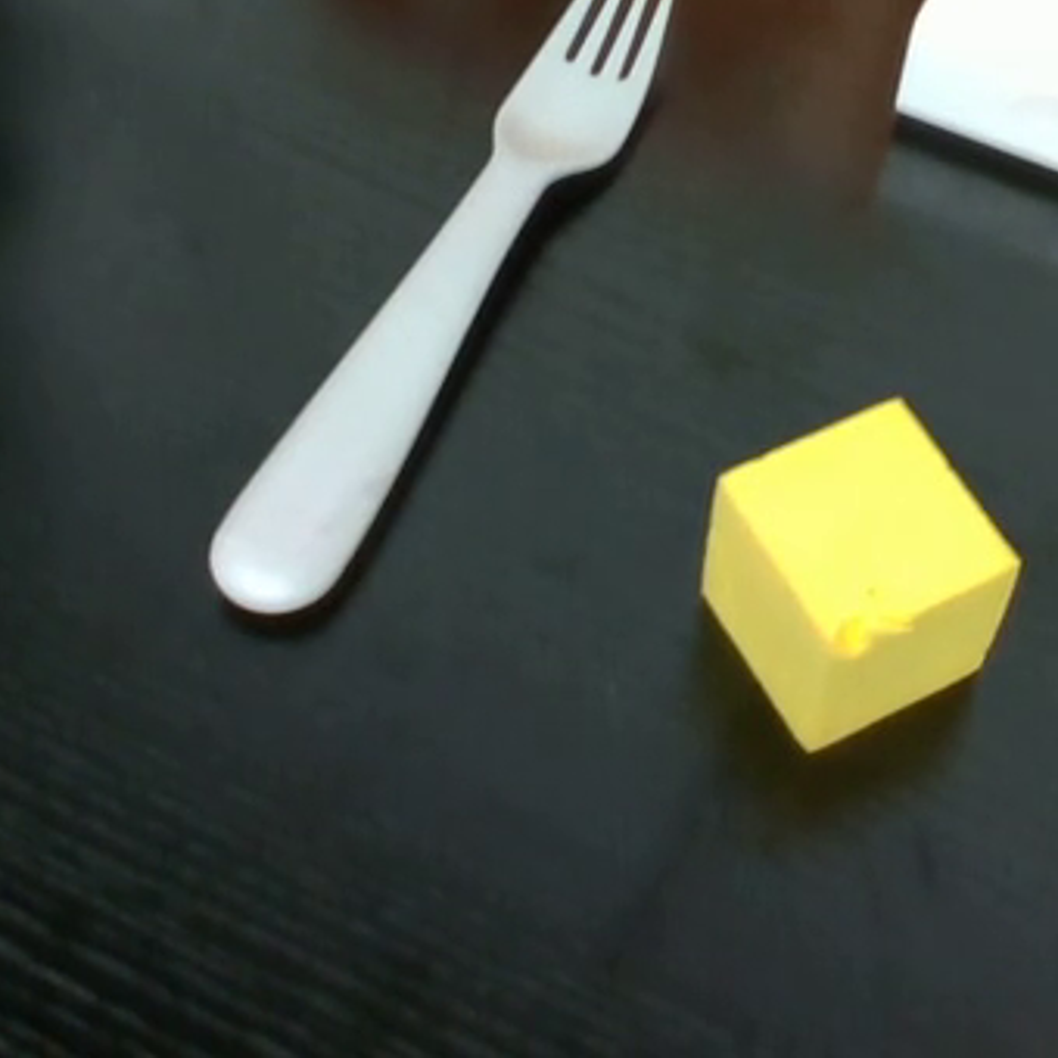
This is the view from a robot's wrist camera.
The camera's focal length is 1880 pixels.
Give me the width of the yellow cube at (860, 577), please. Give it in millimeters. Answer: Approximately 46 mm.
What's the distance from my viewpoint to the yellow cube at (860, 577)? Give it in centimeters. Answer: Approximately 28.6 cm.
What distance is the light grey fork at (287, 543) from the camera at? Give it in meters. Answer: Approximately 0.315 m.
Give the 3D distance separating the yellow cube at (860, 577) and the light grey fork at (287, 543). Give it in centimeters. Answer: Approximately 9.7 cm.
